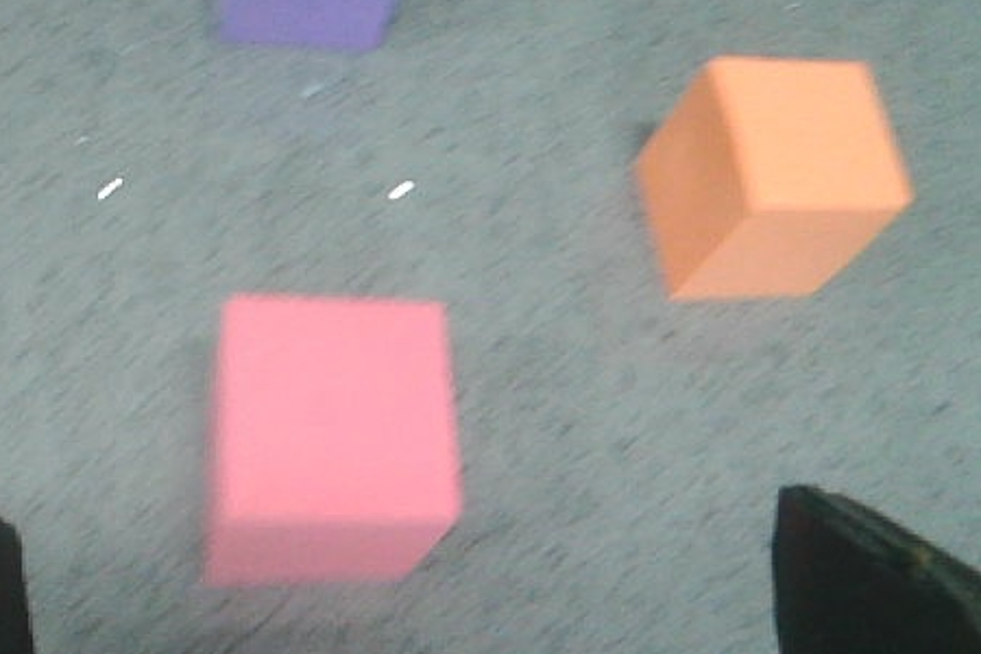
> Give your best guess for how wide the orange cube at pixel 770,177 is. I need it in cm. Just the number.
9.3
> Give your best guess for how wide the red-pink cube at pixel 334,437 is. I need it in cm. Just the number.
6.2
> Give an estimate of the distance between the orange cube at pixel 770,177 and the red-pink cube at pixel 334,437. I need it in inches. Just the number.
6.8
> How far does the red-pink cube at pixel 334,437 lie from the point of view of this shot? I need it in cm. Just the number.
27.0
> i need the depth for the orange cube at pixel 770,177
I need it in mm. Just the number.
345
